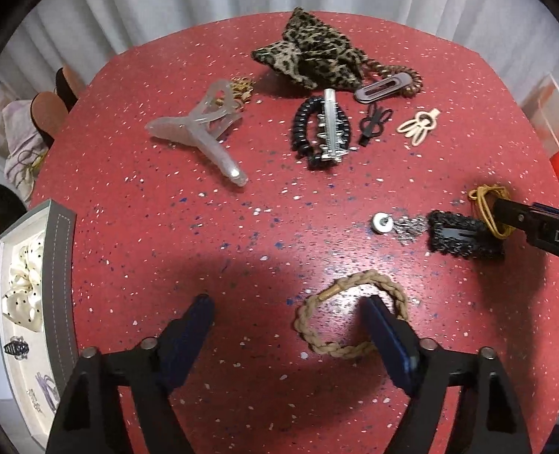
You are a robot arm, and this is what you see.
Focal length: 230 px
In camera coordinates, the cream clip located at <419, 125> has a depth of 14.8 cm.
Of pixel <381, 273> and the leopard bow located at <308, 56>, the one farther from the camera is the leopard bow located at <308, 56>.
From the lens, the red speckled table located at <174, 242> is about 13.6 cm away.
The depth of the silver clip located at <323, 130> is 13.8 cm.
